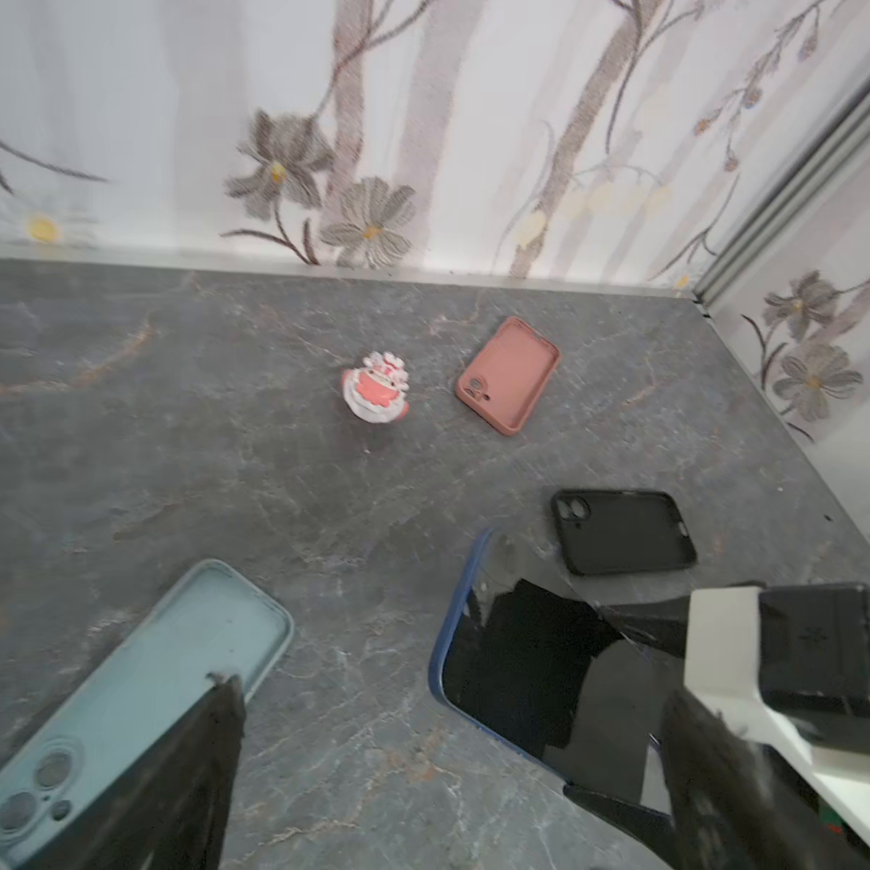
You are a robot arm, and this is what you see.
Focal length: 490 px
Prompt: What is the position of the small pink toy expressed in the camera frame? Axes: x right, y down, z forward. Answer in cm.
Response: (-6.3, -3.4, 39.8)

